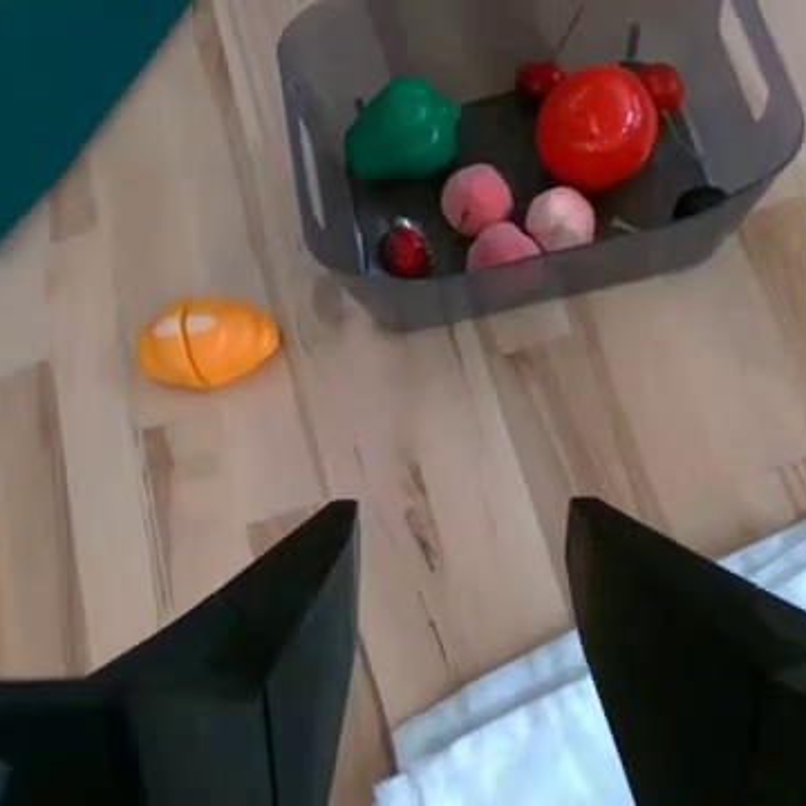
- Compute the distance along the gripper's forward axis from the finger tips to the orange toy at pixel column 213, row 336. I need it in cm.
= 23.8
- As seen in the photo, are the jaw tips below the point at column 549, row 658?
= No
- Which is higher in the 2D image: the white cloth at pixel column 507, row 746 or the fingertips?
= The fingertips
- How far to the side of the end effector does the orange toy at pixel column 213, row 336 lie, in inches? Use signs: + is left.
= 4.0
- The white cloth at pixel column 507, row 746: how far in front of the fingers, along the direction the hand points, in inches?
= 5.0
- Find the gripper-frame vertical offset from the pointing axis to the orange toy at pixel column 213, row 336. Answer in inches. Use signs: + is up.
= -1.4
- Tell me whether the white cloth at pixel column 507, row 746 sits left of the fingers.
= No
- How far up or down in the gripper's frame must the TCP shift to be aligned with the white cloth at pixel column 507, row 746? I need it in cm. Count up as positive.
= -17.2
